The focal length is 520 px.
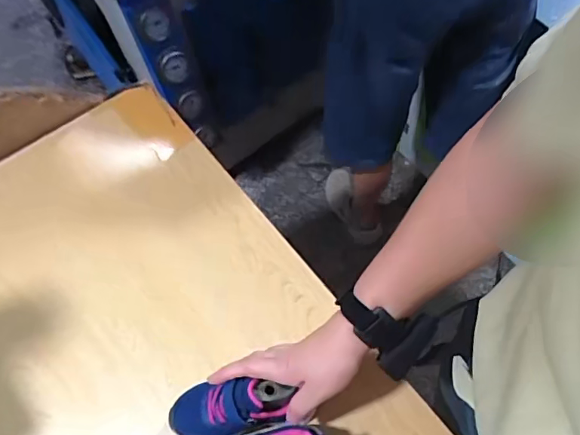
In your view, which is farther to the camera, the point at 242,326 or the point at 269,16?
the point at 269,16

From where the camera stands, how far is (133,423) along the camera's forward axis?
22.82 inches

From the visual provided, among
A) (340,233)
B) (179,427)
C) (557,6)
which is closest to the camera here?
(179,427)

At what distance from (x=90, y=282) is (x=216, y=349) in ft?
0.651

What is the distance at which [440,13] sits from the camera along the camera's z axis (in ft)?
2.505

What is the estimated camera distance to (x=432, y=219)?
0.414 m

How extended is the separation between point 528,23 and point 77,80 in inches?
63.25

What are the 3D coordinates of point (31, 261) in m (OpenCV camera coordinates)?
(-0.332, 0.060, 0.693)

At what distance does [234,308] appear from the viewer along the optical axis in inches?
25.20

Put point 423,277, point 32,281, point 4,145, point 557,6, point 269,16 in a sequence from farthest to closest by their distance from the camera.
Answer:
point 269,16, point 557,6, point 4,145, point 32,281, point 423,277

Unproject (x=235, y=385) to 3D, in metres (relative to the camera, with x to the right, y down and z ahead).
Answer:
(-0.053, 0.168, 0.507)

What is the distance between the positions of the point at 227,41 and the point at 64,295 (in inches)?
33.05

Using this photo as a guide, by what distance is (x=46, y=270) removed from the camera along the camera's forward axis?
0.690 metres

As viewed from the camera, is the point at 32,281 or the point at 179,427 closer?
the point at 179,427

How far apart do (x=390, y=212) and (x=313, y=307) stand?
3.221 ft

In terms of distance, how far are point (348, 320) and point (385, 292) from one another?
45 mm

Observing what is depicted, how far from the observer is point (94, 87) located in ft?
6.676

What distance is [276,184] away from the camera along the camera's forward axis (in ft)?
5.352

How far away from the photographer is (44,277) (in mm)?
687

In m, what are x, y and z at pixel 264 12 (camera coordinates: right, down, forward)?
(-0.058, -0.495, 1.334)

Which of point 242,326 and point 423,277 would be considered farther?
point 242,326

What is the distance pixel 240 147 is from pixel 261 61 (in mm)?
239

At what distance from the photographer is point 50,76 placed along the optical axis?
6.228 ft
